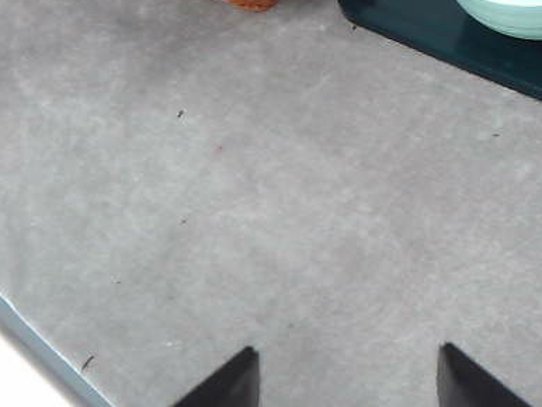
Is it the point at (292,98) or the point at (184,375) that's farther from the camera?
1) the point at (292,98) 2) the point at (184,375)
Answer:
1)
Which is nearer to us in this shot, the point at (454,329) or the point at (312,118)?
1) the point at (454,329) 2) the point at (312,118)
Answer:
1)
From the camera, how far is the point at (398,365)?
1) 58.5 centimeters 2) 28.7 centimeters
Answer:
2)
the depth at the point at (238,166)?
1) 22.6 centimeters 2) 37.5 centimeters 3) 13.7 centimeters
Answer:
2)
Based on this photo, what's the distance between the point at (506,128) and the point at (398,365)?
1) 13.4 centimeters 2) 9.3 centimeters
Answer:
1)
how far apart the point at (292,98) and the point at (312,118)
Measure in centimeters.
Answer:
2.1 centimeters
Please give distance of the point at (238,166) from the point at (454,329).
1) 7.4 centimeters 2) 15.9 centimeters 3) 34.4 centimeters 4) 3.4 centimeters
Answer:
2)
